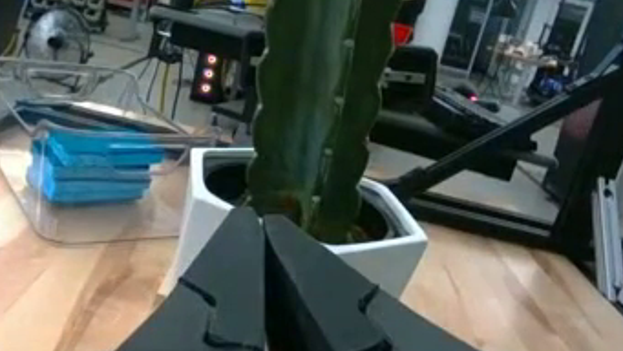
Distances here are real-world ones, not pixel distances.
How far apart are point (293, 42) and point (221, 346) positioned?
0.804 feet

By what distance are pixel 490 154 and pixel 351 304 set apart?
2.440ft

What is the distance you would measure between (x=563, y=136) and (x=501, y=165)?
83 millimetres

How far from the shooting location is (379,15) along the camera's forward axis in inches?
11.40

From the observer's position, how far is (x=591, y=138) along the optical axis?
750mm

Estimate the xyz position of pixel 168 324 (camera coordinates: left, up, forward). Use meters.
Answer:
(0.016, -0.017, 0.065)

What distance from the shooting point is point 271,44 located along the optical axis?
0.29m

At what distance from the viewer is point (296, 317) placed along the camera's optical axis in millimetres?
78

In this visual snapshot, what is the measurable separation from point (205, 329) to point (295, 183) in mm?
255

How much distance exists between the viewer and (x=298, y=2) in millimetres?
283

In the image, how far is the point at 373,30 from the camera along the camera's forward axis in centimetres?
29.2

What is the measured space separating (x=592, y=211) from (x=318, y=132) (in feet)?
1.79

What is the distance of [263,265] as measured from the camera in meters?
0.08

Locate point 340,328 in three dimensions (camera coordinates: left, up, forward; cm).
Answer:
(-0.3, -1.7, 6.8)

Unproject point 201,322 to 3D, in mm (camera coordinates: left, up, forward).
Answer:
(12, -16, 65)

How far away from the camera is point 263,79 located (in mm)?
299

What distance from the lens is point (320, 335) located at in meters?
0.07
